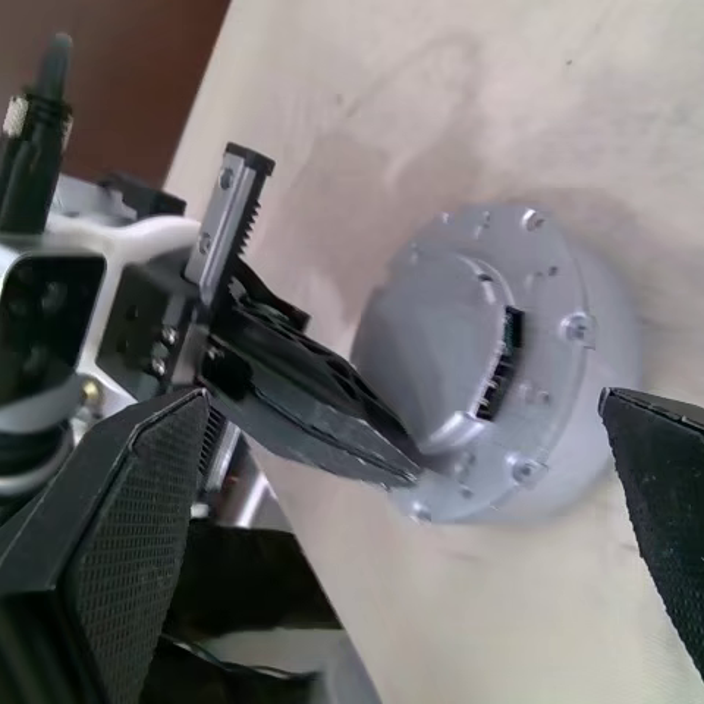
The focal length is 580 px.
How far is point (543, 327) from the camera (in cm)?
13.6
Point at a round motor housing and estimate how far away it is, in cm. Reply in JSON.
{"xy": [496, 333], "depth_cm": 13.9}
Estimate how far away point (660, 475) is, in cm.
8.3
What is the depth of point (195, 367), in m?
0.160
